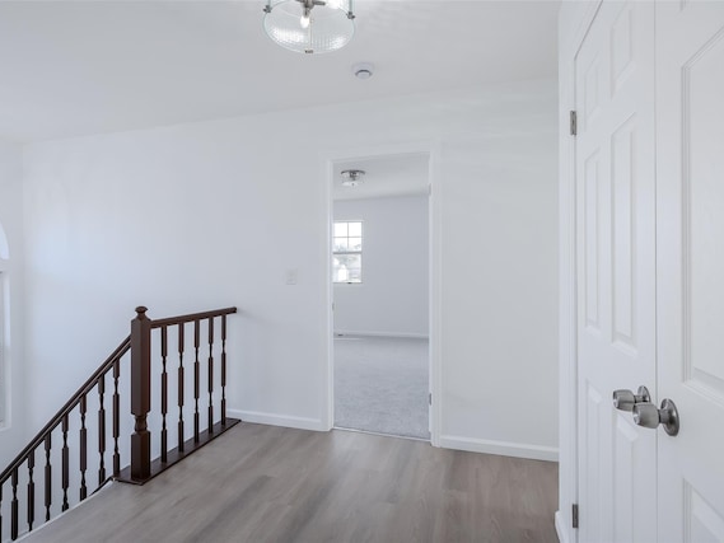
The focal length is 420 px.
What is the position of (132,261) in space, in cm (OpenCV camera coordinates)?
(-208, -9, 378)

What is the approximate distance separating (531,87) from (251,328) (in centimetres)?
266

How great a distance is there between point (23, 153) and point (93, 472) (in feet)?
10.4

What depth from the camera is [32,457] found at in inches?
126

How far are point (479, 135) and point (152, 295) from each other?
302cm

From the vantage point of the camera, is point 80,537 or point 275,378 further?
point 275,378

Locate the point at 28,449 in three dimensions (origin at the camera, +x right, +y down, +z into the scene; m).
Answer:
(-2.54, 1.36, 3.16)

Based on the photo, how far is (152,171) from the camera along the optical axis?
145 inches

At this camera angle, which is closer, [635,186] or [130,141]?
[635,186]

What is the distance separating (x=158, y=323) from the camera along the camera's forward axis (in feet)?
8.67

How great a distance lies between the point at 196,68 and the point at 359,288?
17.1 feet

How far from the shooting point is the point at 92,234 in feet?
12.8

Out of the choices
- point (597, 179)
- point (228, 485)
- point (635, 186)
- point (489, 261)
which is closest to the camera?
point (635, 186)

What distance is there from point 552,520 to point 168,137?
152 inches

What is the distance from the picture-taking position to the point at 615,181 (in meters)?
1.21

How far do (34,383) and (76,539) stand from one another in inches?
118

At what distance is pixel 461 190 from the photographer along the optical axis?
2.85 m

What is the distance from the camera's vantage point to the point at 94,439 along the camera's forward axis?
3880 mm

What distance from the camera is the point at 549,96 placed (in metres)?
2.71

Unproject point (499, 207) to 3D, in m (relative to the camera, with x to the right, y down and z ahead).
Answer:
(0.91, -0.42, 2.78)

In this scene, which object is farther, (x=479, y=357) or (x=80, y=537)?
(x=479, y=357)

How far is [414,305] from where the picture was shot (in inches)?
282

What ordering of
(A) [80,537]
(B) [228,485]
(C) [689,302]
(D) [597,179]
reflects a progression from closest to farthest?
1. (C) [689,302]
2. (D) [597,179]
3. (A) [80,537]
4. (B) [228,485]
